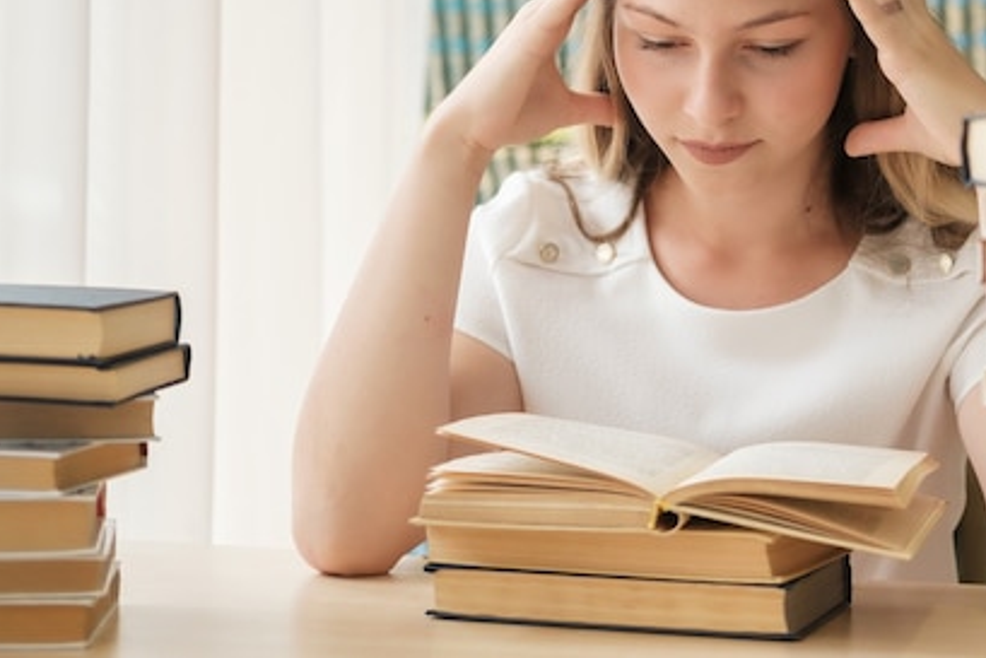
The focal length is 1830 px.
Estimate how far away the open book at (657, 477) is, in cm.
106.2
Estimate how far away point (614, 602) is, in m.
1.058
